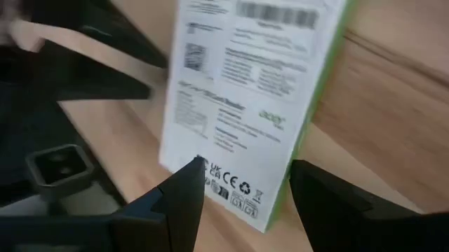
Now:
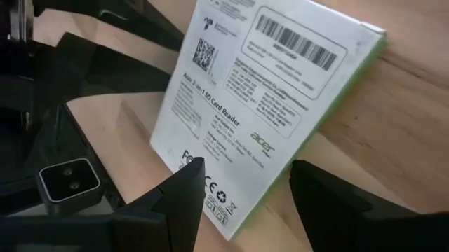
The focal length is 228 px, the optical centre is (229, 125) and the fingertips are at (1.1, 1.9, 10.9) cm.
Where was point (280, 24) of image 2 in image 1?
[257, 4]
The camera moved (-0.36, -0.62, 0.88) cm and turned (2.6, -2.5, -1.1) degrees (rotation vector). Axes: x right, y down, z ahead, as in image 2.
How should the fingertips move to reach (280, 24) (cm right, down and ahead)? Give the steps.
Match in image 1: (257, 4)
Lens distortion: small
With the camera's turn undone = (257, 4) rotated by (-2.6, 2.5, 1.1) degrees = (269, 17)
Parallax in x = 269 - 280 = -11 px
Pixels from centre = 269 - 229 = 40 px
Depth = (focal length * move right - pixels from centre * move ahead) / parallax = (228 * (-0.36) - 40 * 0.88) / (-11) = (-82.08 - 35.2) / (-11) = -117.28 / (-11) = 10.7 cm
Right of the camera = (x - centre x) * depth / focal length = (280 - 229) * 10.7 / 228 = 2.4 cm
Down from the camera = (y - centre y) * depth / focal length = (24 - 125) * 10.7 / 228 = -4.7 cm
From the fingertips = (right, down, depth) - fingertips = (2.4, -4.7, 10.7) - (1.1, 1.9, 10.9) = (1.3, -6.6, -0.2) cm
Is that point where the fingertips would close? no
